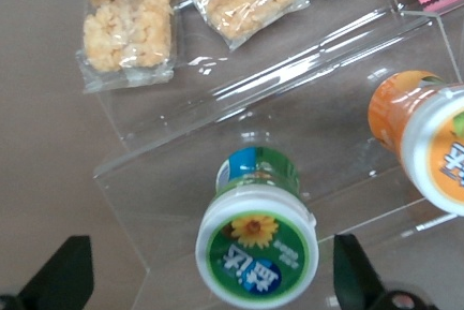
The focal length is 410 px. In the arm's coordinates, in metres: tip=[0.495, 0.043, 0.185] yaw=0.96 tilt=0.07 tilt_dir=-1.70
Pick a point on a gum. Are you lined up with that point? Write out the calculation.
Gum: at (257, 239)
Spot straight below the gripper: (224, 208)
Gap right in the image ≈ 0.014 m
Gap up in the image ≈ -0.012 m
Image right, in the arm's axes = (cos(yaw), sin(yaw)) = (cos(0.96), sin(0.96)) = (0.574, 0.819)
Image up, in the arm's axes = (-sin(yaw), cos(yaw)) = (-0.819, 0.574)
Move = gap right · image right + gap up · image up = 0.014 · (0.574, 0.819) + (-0.012) · (-0.819, 0.574) = (0.018, 0.005) m
Target = tip + move = (0.495, 0.043) + (0.018, 0.005) = (0.513, 0.048) m
Length of the move = √(0.018² + 0.005²) = 0.019 m
Lined up (within 0.02 m)? 0.019 < 0.02, so yes
